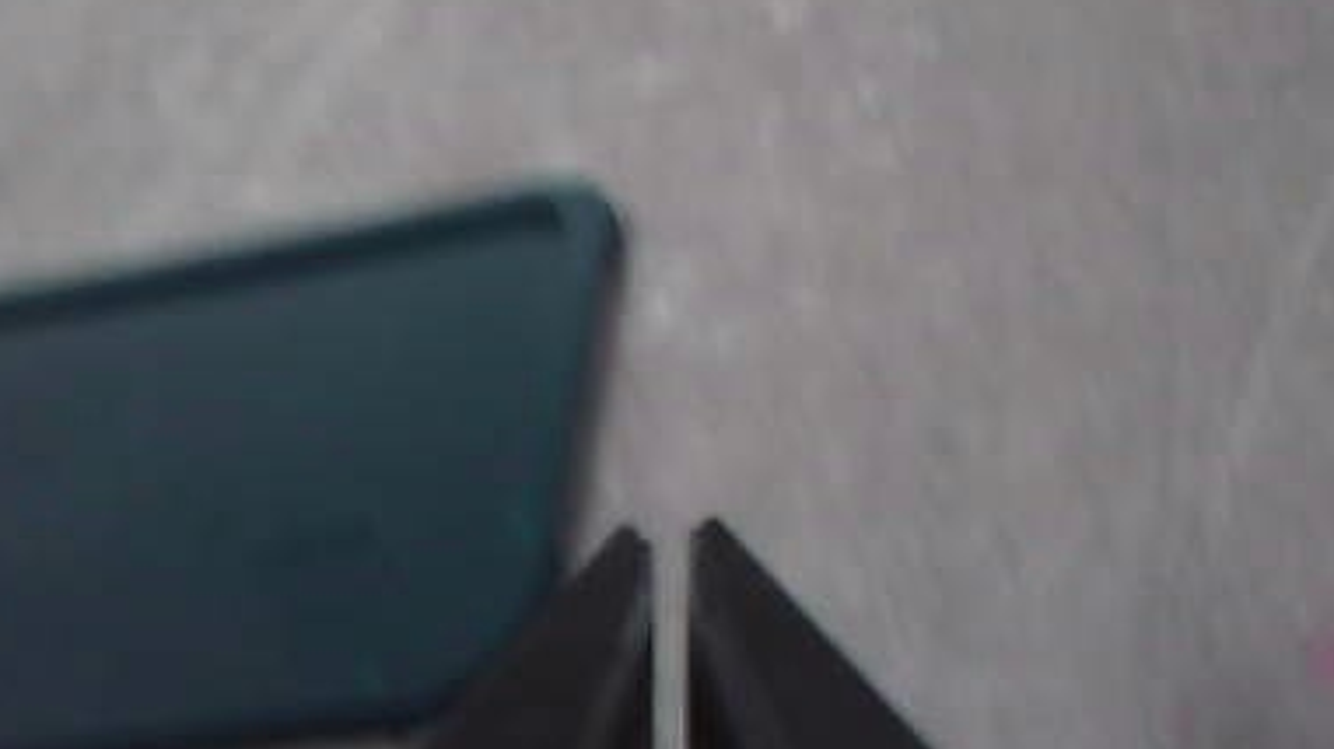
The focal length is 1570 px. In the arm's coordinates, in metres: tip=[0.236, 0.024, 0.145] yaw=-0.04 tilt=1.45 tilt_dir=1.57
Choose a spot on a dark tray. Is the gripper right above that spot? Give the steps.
Dark tray: pixel (110, 516)
Spot straight below the gripper: below the image
Error right in the image: about -0.164 m
Error up in the image: about 0.183 m
Image right, in the arm's axes = (cos(yaw), sin(yaw)) = (cos(-0.04), sin(-0.04)) = (0.999, -0.040)
Image up, in the arm's axes = (-sin(yaw), cos(yaw)) = (0.040, 0.999)
Move = error right * image right + error up * image up = -0.164 * (0.999, -0.040) + 0.183 * (0.040, 0.999) = (-0.157, 0.189) m
Target = tip + move = (0.236, 0.024) + (-0.157, 0.189) = (0.079, 0.213) m
Distance to move = sqrt((-0.157)^2 + 0.189^2) = 0.246 m
Lined up (within 0.02 m)? 0.246 >= 0.02, so no
